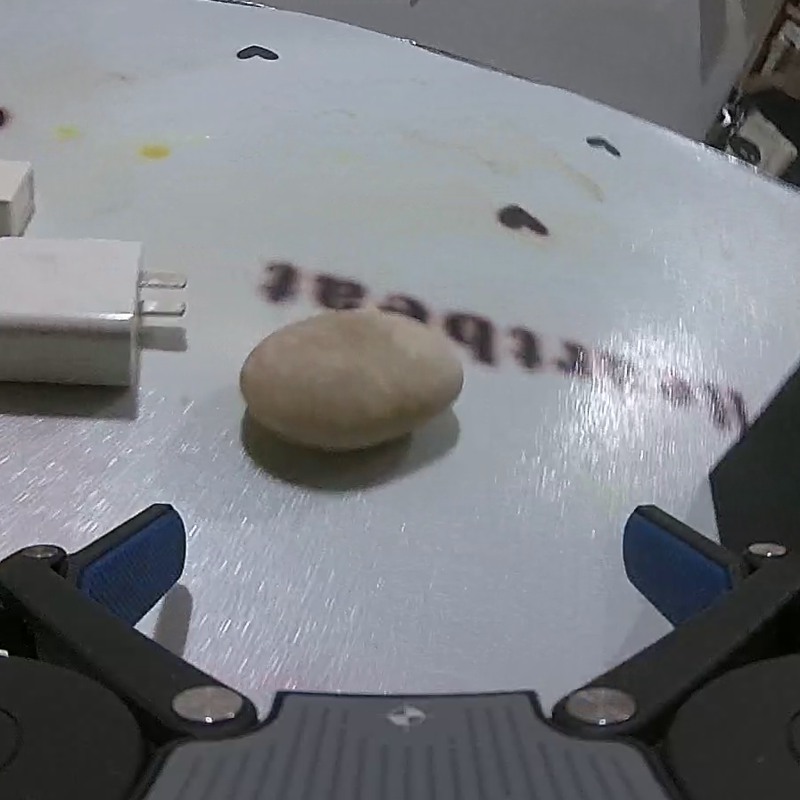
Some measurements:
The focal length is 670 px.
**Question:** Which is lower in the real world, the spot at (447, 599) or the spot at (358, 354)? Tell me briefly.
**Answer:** It's the spot at (447, 599).

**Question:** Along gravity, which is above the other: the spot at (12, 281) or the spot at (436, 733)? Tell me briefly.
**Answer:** It's the spot at (436, 733).

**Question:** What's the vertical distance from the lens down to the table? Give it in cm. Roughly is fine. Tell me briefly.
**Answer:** The camera is at 16 cm.

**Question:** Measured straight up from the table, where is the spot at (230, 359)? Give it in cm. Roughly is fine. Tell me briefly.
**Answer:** It's 0 cm up.

